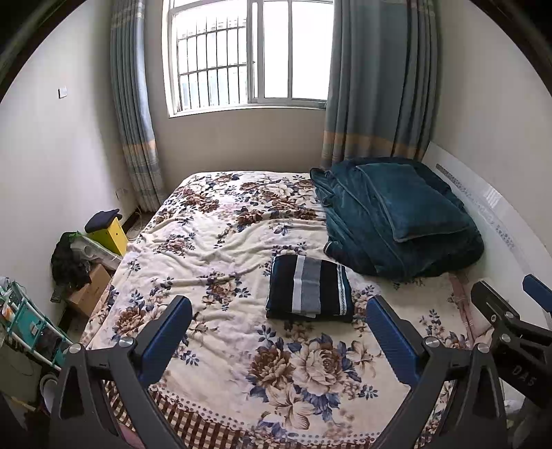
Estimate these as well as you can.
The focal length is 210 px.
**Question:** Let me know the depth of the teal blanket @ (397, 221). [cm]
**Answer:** It's about 79.9 cm away.

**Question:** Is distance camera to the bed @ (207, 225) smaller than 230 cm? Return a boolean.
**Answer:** True

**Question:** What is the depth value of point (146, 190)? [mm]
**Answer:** Estimated at 1832 mm.

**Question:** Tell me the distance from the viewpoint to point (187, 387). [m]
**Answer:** I'd say 0.489 m.

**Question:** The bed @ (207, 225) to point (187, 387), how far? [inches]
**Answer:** It comes to 31.8 in.

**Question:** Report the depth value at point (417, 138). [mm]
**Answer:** Looks like 1335 mm.

